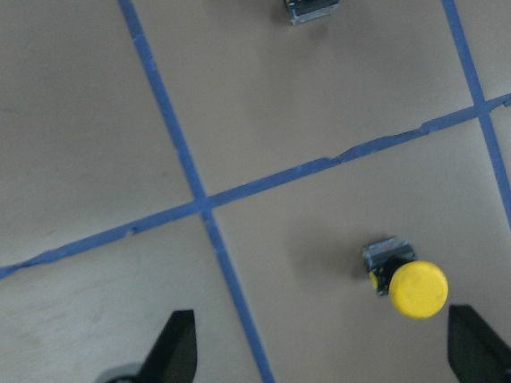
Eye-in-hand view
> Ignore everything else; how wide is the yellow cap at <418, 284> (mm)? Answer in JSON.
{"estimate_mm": 37}
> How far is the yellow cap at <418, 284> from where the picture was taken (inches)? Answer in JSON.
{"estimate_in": 10.4}
